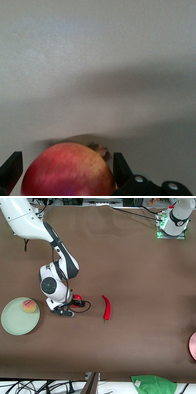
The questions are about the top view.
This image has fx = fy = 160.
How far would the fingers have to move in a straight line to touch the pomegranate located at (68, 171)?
about 4 cm
